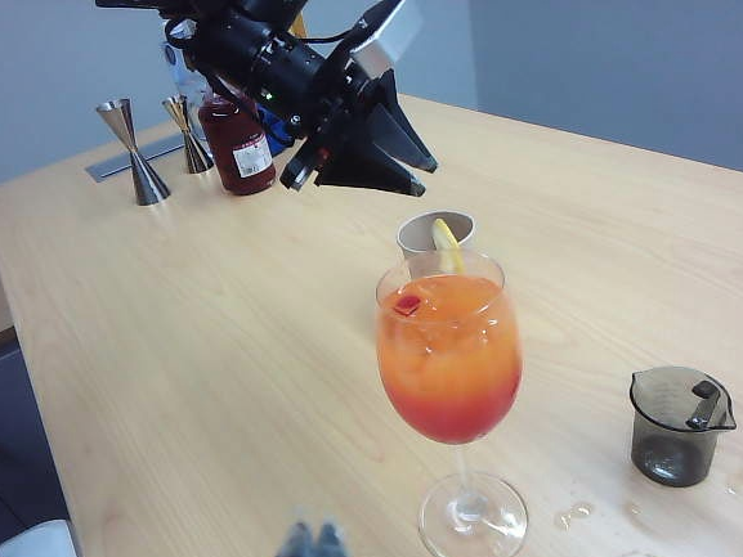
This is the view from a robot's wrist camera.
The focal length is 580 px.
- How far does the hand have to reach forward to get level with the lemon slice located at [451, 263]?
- 20.8 cm from the fingertips.
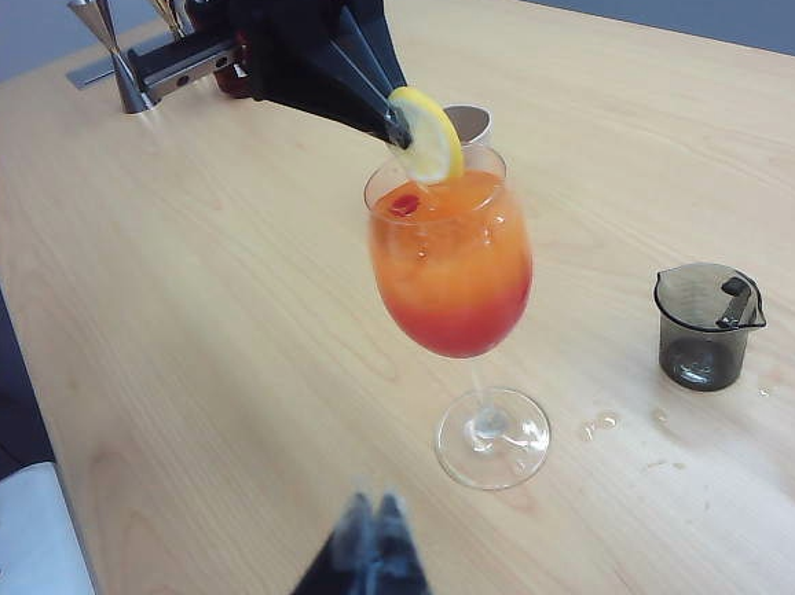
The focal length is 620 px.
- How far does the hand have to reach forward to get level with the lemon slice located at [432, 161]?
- 21.1 cm from the fingertips.
